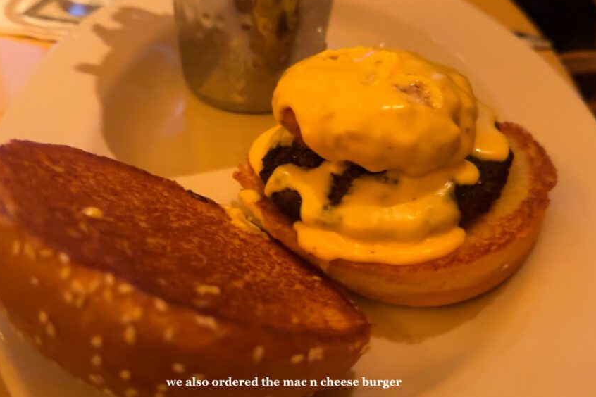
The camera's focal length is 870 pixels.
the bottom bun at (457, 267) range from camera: 30.1 cm
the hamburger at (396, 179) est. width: 10.1 cm
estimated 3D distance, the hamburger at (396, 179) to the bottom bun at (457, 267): 3.7 cm
